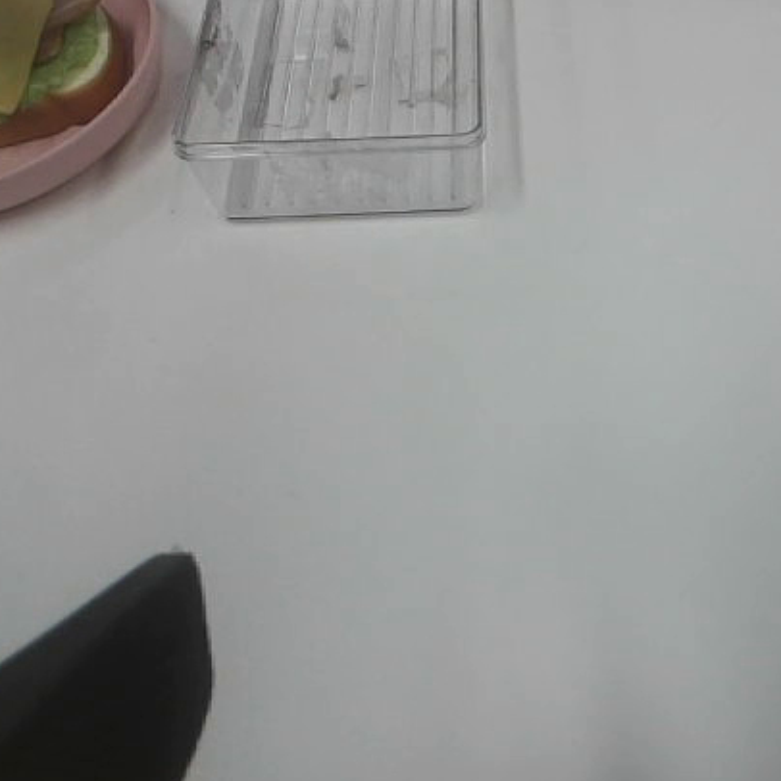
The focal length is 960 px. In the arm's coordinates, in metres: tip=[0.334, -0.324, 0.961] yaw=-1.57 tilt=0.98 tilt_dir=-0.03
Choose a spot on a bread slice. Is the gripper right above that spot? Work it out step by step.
Bread slice: pixel (91, 89)
Going straight down, the gripper lands: below the image
Gap right in the image: about -0.196 m
Gap up in the image: about 0.335 m
Image right, in the arm's axes = (cos(yaw), sin(yaw)) = (cos(-1.57), sin(-1.57)) = (0.001, -1.000)
Image up, in the arm's axes = (-sin(yaw), cos(yaw)) = (1.000, 0.001)
Move = gap right * image right + gap up * image up = -0.196 * (0.001, -1.000) + 0.335 * (1.000, 0.001) = (0.335, 0.196) m
Target = tip + move = (0.334, -0.324) + (0.335, 0.196) = (0.669, -0.128) m
Distance to move = sqrt(0.335^2 + 0.196^2) = 0.388 m
Lined up (within 0.02 m)? 0.388 >= 0.02, so no
